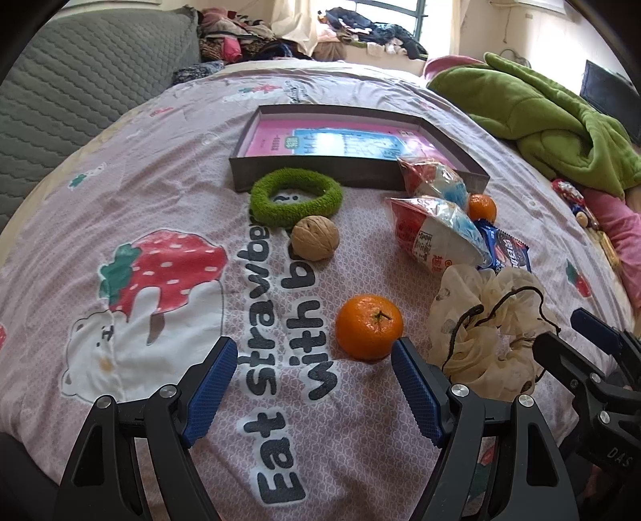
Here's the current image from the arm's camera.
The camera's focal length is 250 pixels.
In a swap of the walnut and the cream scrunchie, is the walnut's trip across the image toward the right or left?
right
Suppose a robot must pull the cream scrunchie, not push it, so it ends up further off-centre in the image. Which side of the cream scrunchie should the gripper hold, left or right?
right
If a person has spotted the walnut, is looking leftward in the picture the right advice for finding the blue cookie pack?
no
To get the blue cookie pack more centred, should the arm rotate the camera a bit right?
yes
